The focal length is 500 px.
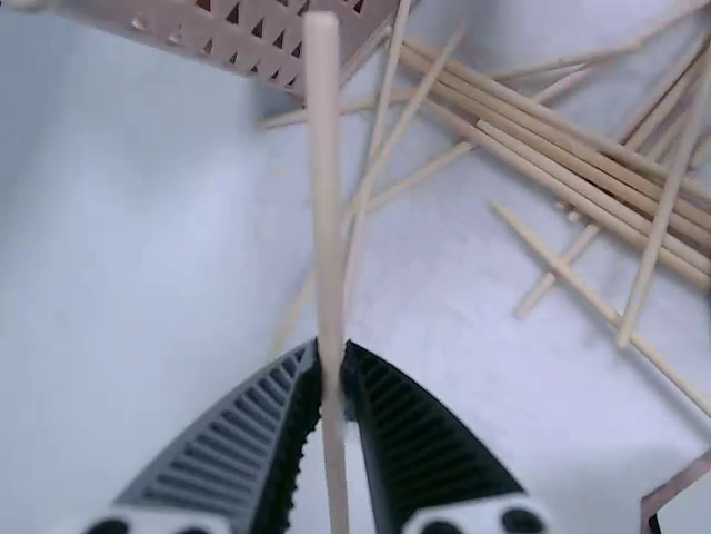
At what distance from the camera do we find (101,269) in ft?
1.213

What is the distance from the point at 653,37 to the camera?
0.210m

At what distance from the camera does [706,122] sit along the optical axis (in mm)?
208

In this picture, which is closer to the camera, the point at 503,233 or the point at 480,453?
the point at 480,453

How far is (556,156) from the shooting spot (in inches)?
9.05

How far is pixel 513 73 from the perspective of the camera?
0.762 feet

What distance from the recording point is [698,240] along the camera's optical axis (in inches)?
8.41

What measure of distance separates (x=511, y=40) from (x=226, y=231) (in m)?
0.196

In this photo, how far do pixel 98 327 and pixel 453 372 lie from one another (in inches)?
10.60

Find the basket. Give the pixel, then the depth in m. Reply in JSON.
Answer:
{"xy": [223, 27], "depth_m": 0.187}

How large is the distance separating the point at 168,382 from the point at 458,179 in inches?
9.60

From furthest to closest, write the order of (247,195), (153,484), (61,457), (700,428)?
(61,457)
(247,195)
(700,428)
(153,484)

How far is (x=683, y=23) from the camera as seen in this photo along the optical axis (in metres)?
0.205

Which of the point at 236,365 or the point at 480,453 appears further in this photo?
the point at 236,365

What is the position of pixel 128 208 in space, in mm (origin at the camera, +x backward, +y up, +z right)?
(-353, 41, -159)

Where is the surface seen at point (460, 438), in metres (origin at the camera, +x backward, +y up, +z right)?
(-0.095, -0.032, 0.020)

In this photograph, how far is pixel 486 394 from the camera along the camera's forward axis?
258 millimetres

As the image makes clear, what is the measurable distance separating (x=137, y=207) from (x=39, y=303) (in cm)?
13.3
